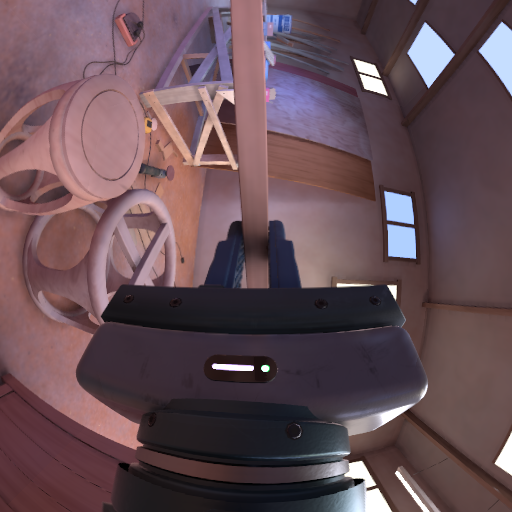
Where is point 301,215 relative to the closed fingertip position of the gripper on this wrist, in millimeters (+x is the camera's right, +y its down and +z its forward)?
(512, -439, 2250)

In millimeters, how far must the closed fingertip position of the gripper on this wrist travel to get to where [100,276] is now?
437

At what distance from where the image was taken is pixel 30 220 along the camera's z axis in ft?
1.425

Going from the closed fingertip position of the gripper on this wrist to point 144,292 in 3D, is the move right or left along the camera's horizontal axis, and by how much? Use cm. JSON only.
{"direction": "left", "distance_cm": 4.4}

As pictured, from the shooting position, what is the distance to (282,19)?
1551mm

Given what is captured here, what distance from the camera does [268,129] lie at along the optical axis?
2087 mm

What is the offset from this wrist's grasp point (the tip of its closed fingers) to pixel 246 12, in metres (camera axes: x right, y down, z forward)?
(-0.006, -0.102, -0.103)

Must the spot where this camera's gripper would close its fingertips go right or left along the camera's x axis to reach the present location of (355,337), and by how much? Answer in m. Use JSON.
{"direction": "right", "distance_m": 0.029}

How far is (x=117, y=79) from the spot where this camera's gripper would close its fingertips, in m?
0.432

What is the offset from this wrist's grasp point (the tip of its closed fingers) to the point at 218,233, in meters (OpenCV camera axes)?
(-0.417, -0.232, 2.247)

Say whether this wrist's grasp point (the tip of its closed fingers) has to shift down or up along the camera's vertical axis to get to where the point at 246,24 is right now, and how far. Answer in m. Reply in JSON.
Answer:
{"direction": "up", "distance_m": 0.096}

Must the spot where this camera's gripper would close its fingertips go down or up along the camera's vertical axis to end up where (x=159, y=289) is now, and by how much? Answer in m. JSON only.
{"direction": "down", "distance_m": 0.031}

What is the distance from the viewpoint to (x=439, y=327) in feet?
6.364

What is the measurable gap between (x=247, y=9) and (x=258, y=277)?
0.169 m

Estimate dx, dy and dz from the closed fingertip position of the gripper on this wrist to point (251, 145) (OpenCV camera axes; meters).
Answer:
(-0.003, -0.040, -0.058)

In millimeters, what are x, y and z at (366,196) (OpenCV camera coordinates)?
(1323, -712, 2340)

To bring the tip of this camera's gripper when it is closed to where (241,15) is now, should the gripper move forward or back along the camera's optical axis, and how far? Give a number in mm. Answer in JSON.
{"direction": "back", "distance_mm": 102}

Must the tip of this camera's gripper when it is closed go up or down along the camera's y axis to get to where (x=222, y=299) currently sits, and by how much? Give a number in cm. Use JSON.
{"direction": "down", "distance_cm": 3.3}
